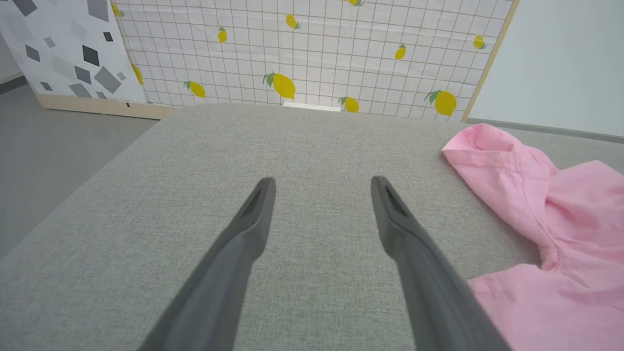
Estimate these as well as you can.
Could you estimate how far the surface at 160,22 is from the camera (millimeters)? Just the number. 746
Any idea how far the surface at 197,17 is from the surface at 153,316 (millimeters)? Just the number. 846
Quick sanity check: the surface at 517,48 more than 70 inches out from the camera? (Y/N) N
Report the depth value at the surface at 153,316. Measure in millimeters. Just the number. 161
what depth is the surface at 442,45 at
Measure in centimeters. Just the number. 70.7
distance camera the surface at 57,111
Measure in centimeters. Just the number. 100.4
